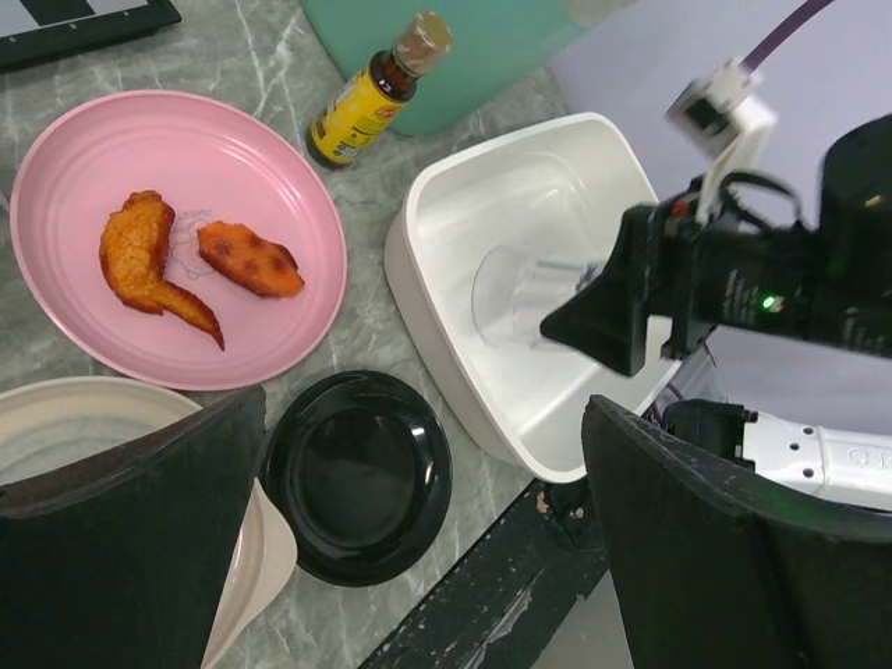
Prompt: Turning the photo upside down by flipping it top to bottom, on which side would the pink plate at (187, 147) appear, right or left?
(A) right
(B) left
Response: (B)

Prompt: Where would the orange nugget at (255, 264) land, top or bottom, once the image is given a quarter-turn clockwise?
(A) top
(B) bottom
Response: (A)

